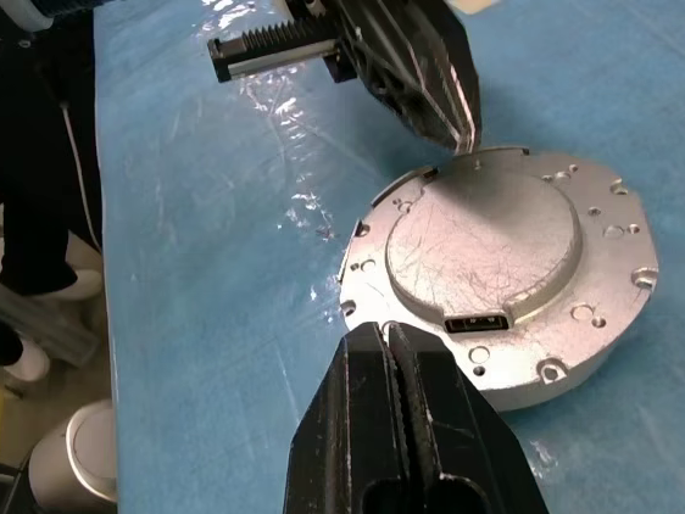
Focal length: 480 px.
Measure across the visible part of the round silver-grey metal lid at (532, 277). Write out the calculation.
Real span ≈ 8.6 cm
Edge pixels: (380, 195), (625, 328)
Span in pixels = √((625 - 380)² + (328 - 195)²) = 279 px
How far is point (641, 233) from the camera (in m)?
0.132
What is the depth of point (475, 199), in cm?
15.0
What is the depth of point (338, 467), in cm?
6.0
